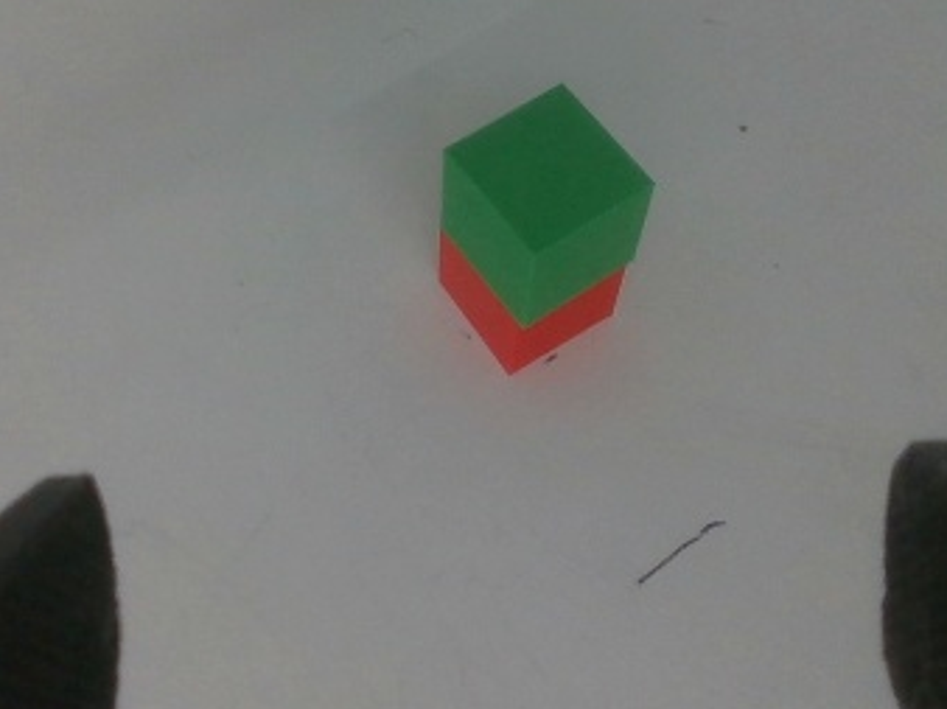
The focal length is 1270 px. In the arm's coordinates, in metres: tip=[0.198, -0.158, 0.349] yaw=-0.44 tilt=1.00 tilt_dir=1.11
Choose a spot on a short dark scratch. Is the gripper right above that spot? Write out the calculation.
Short dark scratch: pixel (679, 550)
Spot straight below the gripper: below the picture
Gap right in the picture ~ 0.074 m
Gap up in the picture ~ 0.119 m
Picture right, in the arm's axes = (cos(yaw), sin(yaw)) = (cos(-0.44), sin(-0.44)) = (0.905, -0.426)
Picture up, in the arm's axes = (-sin(yaw), cos(yaw)) = (0.426, 0.905)
Move = gap right * picture right + gap up * picture up = 0.074 * (0.905, -0.426) + 0.119 * (0.426, 0.905) = (0.118, 0.076) m
Goal = tip + move = (0.198, -0.158) + (0.118, 0.076) = (0.316, -0.082) m
Distance to move = sqrt(0.118**2 + 0.076**2) = 0.140 m
Lined up (within 0.02 m)? 0.140 >= 0.02, so no
